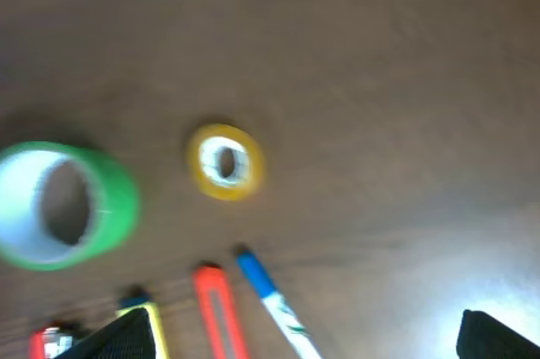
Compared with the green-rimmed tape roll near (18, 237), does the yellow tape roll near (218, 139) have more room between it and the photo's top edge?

no

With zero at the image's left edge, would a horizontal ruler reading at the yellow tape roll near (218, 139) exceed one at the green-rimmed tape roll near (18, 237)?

yes

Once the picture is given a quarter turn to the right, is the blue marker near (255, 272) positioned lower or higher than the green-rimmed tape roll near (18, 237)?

lower

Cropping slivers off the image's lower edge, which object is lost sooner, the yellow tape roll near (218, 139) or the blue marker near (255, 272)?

the blue marker

